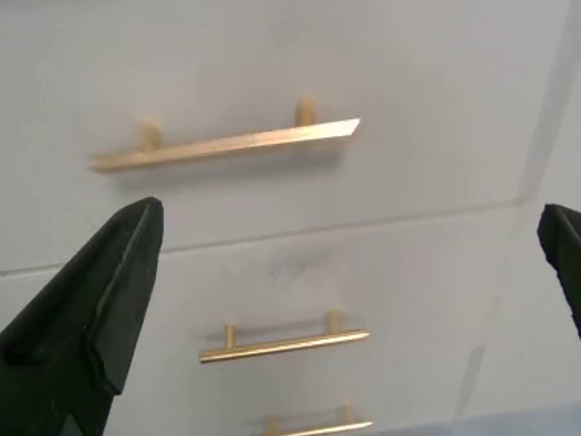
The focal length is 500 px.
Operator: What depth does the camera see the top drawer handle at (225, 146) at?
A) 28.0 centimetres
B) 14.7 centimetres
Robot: A
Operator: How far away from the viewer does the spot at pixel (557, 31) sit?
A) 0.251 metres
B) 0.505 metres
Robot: A
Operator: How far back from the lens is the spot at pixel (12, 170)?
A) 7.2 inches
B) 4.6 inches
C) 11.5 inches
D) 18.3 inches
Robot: C
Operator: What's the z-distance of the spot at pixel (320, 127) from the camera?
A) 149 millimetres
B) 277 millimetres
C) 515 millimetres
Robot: B
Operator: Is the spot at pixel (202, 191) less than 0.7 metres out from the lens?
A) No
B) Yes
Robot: B
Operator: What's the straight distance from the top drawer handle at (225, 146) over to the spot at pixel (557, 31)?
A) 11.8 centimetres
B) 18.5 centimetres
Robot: B
